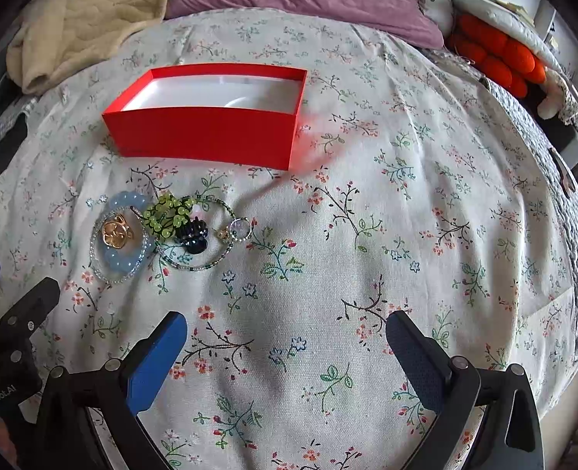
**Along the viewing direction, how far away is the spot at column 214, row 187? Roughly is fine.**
approx. 8 in

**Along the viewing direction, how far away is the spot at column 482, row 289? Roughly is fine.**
approx. 6 in

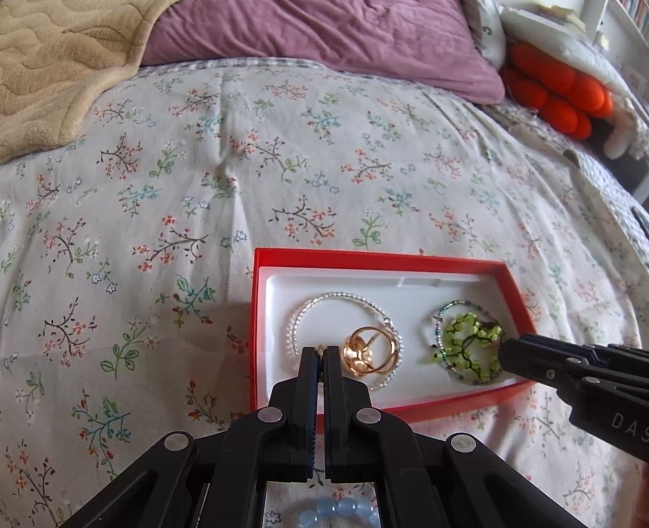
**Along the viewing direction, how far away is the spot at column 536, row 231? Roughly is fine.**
approx. 12 in

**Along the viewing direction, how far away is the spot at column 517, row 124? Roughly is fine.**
approx. 19 in

